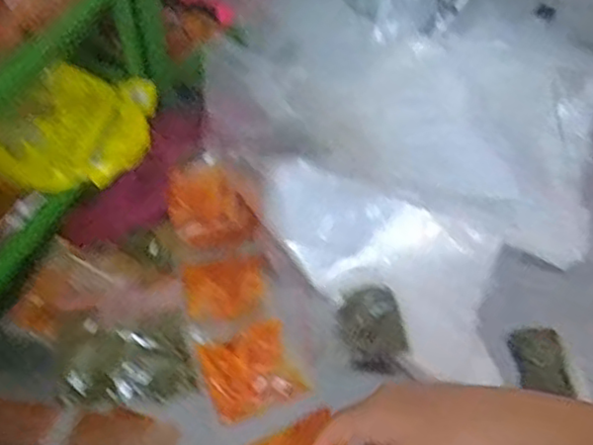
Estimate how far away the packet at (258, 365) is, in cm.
53.0
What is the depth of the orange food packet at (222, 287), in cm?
57.5
